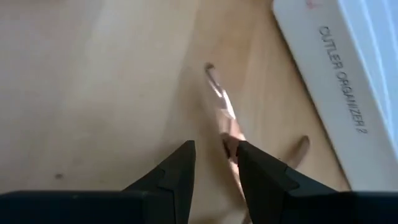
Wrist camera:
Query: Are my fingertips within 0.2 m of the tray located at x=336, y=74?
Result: Yes.
